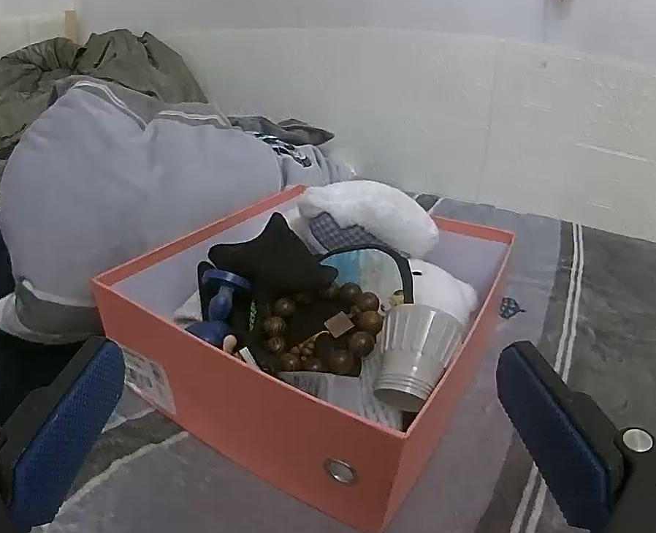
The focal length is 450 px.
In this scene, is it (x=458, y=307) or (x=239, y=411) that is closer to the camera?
(x=239, y=411)

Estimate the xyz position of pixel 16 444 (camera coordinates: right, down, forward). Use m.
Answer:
(-0.055, 0.034, 0.063)

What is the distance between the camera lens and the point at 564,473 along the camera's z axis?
78 mm

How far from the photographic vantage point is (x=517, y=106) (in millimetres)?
820

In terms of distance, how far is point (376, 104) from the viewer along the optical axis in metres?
0.957

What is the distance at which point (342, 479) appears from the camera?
279 millimetres

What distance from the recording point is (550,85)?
0.771 meters

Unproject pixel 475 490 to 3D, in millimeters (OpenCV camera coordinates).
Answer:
(125, 193, 336)

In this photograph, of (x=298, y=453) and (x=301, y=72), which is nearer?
(x=298, y=453)

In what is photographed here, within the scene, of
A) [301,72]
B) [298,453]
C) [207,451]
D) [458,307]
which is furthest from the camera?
[301,72]

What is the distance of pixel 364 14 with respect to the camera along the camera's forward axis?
0.880 meters

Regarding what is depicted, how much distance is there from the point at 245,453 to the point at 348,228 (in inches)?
10.35

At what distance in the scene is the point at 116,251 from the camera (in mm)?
413

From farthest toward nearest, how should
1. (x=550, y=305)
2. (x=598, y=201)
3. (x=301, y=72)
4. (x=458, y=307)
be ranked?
(x=301, y=72) → (x=598, y=201) → (x=550, y=305) → (x=458, y=307)

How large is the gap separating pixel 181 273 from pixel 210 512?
25.1cm

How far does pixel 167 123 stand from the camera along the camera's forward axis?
20.20 inches

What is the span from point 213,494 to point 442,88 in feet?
2.795

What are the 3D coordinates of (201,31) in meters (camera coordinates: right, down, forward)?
(-0.345, -0.637, 1.075)

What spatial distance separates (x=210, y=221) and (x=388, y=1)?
0.678 metres

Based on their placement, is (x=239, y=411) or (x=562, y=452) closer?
(x=562, y=452)

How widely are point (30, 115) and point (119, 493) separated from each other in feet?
3.341

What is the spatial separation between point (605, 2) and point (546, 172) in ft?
1.245

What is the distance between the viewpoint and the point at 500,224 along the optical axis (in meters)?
0.843
